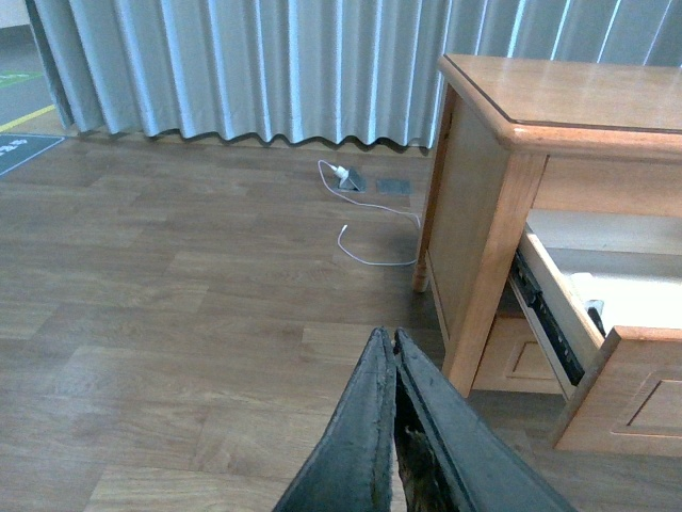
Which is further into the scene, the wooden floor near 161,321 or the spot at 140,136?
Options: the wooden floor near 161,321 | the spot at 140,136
the spot at 140,136
